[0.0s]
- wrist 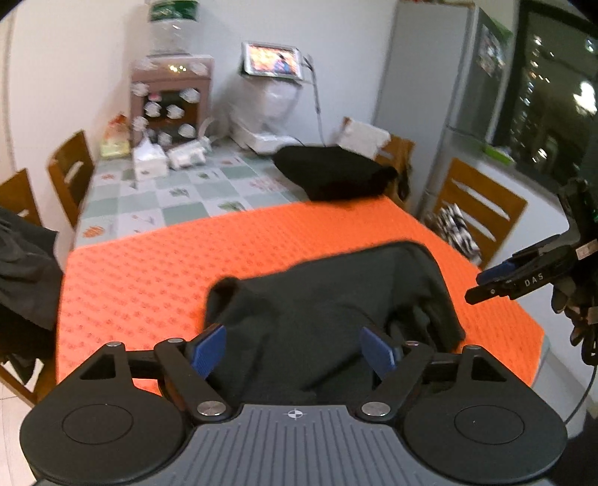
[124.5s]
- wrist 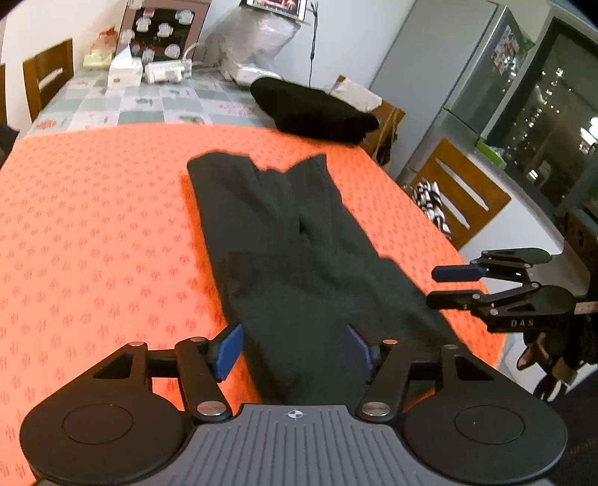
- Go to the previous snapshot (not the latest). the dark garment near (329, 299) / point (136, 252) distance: 337 millimetres
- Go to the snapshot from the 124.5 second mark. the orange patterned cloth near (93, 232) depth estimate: 234 millimetres
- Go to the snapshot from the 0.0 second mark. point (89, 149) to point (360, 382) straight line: 1176 millimetres
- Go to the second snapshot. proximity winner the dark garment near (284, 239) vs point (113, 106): The dark garment near (284, 239)
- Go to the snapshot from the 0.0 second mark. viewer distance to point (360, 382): 288 millimetres
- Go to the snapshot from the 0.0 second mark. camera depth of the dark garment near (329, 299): 344 millimetres
